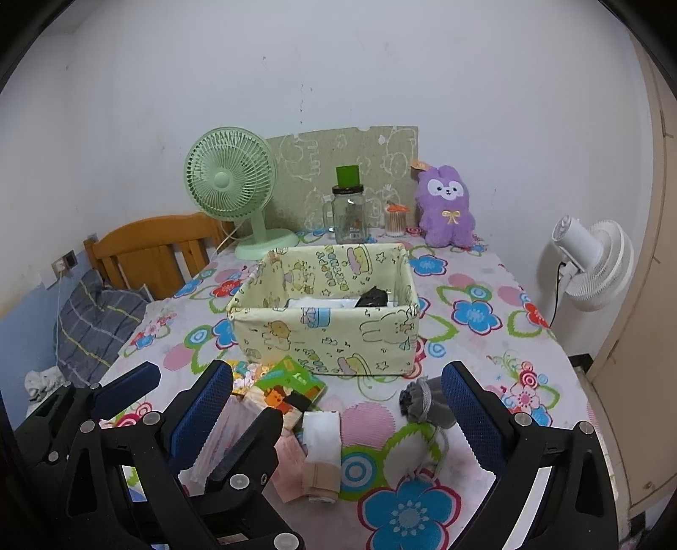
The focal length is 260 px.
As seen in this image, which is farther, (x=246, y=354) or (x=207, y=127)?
(x=207, y=127)

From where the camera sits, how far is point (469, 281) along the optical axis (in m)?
0.431

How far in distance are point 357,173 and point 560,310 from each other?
94.6 cm

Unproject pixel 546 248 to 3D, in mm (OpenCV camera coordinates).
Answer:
(692, -136, 648)

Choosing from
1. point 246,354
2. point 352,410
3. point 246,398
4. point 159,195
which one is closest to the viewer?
point 246,398

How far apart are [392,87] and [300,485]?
77.4 cm

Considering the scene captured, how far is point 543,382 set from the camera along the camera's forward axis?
0.742ft

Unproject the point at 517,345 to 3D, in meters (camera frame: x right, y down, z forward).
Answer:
(0.243, 0.075, 0.284)

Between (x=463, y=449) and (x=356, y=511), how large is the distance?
113 mm

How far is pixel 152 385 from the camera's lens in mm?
130

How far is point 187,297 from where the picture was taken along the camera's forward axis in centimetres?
48.9

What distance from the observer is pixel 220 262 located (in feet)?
2.041

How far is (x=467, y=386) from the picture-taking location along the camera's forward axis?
0.088m

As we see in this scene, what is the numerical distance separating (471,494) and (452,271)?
395 mm

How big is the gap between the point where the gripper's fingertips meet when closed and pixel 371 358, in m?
0.142

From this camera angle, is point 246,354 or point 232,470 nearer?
point 232,470

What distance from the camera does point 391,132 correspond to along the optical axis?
22.52 inches

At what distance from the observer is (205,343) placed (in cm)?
36.2

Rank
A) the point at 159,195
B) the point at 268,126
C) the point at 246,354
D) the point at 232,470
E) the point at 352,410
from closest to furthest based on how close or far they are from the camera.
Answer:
the point at 232,470, the point at 352,410, the point at 246,354, the point at 268,126, the point at 159,195

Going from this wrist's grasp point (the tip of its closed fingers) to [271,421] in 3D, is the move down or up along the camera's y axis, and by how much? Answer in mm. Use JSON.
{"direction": "down", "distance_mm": 22}

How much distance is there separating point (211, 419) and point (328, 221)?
690mm

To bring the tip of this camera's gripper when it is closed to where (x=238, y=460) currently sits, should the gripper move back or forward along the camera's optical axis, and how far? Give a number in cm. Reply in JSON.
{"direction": "back", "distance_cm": 5.3}

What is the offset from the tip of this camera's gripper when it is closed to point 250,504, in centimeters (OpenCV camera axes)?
(-2.8, 3.2, -7.0)

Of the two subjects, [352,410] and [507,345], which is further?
[507,345]

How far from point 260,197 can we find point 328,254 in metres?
0.255

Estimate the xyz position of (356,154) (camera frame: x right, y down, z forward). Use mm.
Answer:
(52, -356, 617)

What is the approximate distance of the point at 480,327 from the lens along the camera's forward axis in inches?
12.93
